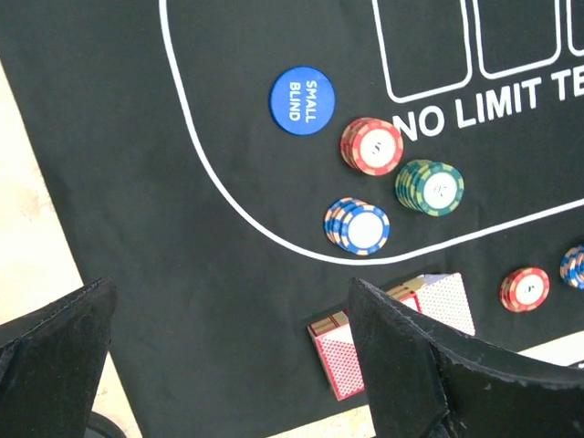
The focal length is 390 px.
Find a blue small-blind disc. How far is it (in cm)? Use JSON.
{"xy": [304, 91], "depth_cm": 28.5}
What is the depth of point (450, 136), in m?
0.313
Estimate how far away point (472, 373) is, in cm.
6.8
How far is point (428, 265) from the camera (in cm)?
33.5
